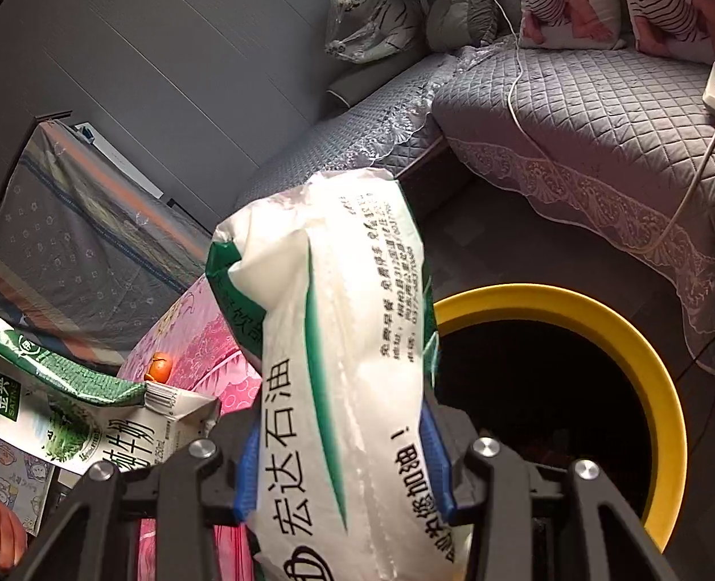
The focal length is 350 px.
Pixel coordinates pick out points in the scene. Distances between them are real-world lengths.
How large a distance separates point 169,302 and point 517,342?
1.804 meters

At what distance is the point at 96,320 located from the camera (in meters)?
1.599

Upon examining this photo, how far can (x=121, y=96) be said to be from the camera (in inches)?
57.56

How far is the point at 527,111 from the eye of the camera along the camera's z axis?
572mm

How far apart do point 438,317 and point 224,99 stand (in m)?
1.965

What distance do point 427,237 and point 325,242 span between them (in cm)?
118.5

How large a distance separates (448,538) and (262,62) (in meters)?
2.120

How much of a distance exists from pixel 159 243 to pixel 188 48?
113.9 cm

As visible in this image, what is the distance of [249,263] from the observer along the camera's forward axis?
0.113m

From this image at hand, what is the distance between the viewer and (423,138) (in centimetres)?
105.1

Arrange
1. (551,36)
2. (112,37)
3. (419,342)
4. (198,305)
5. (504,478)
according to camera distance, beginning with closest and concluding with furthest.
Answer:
1. (504,478)
2. (419,342)
3. (198,305)
4. (551,36)
5. (112,37)

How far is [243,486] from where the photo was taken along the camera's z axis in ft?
0.223

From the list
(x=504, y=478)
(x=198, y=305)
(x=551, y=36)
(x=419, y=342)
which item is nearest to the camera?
(x=504, y=478)

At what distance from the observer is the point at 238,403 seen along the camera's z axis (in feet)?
1.047

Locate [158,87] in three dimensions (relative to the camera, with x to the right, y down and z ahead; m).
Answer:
(-1.121, -1.174, 1.515)

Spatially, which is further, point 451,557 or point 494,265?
point 494,265

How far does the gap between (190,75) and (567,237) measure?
1.979 m

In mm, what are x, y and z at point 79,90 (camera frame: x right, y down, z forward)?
(-1649, -1220, 1334)

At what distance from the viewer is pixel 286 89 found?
1730mm

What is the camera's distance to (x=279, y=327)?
0.094m

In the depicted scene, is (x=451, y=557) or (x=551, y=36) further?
(x=551, y=36)

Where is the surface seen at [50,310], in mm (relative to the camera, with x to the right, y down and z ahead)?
(-1818, 114, 1480)

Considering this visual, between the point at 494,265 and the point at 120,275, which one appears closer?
the point at 494,265
